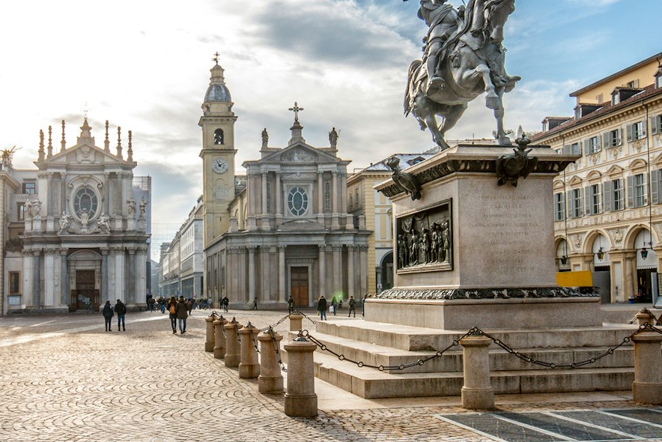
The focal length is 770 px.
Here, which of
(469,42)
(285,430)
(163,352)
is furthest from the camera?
(163,352)

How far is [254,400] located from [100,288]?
191 feet

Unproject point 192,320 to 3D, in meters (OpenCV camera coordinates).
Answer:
(-8.66, 6.17, 47.45)

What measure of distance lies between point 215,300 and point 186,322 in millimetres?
43979

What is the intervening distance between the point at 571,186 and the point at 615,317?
2803cm

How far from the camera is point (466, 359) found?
32.7 feet

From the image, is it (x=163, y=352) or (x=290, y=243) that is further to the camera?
(x=290, y=243)

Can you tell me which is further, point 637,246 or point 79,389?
point 637,246

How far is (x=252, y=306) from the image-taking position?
6810 cm

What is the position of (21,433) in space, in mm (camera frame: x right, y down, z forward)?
(-3520, 2422, 8449)

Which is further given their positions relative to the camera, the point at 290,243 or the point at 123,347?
the point at 290,243

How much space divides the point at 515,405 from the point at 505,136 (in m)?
4.76

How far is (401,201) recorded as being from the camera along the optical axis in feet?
49.4

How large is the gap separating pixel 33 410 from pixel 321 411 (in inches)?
156

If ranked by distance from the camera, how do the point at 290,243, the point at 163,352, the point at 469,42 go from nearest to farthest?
the point at 469,42
the point at 163,352
the point at 290,243

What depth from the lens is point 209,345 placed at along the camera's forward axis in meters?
21.0

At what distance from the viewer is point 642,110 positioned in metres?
47.8

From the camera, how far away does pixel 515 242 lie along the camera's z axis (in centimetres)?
1259

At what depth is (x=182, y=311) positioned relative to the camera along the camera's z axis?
3194cm

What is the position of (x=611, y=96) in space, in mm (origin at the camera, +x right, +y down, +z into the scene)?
(18214, -8306, 53897)

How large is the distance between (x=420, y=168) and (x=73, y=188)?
58.8 m

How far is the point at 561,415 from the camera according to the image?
9.59 meters

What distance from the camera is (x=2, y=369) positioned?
1591 centimetres
